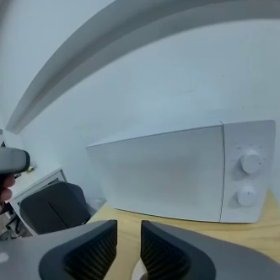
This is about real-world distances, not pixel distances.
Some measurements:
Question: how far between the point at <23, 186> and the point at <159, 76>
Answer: roughly 1418 millimeters

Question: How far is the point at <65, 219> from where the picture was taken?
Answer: roughly 648 millimeters

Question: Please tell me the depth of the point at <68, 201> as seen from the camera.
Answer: roughly 671 millimeters

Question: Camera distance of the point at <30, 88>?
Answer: roughly 792 millimeters

